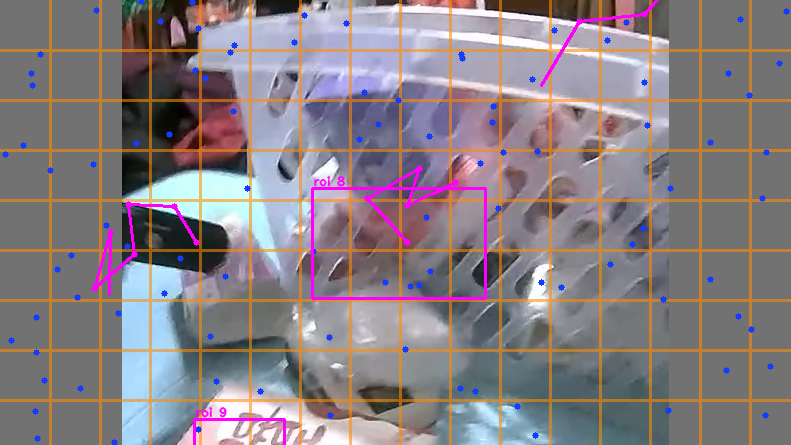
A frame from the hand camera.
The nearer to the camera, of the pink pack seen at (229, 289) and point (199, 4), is the pink pack seen at (229, 289).
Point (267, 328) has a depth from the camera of 9.2 inches.
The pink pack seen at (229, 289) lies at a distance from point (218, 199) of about 7.1 inches.
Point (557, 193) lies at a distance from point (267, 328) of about 5.3 inches.
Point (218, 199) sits 15.2 inches from the camera.
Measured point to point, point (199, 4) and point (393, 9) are 117.4 inches apart.
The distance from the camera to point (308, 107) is 7.7 inches.
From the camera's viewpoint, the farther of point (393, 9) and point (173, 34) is point (173, 34).
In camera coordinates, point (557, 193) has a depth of 6.6 inches.
